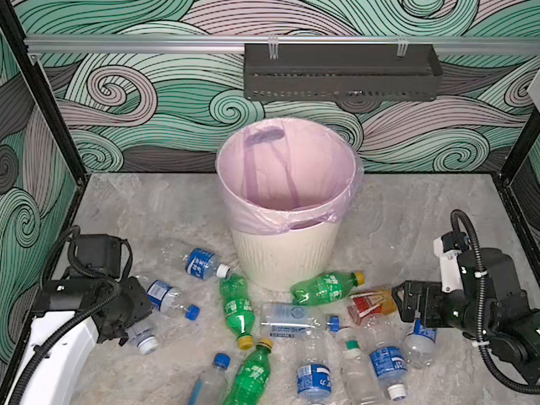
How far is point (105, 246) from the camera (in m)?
0.639
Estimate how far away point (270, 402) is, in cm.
84.7
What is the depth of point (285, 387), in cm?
86.4
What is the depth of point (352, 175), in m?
0.823
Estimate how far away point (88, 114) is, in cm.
113.9
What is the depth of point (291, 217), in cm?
76.6
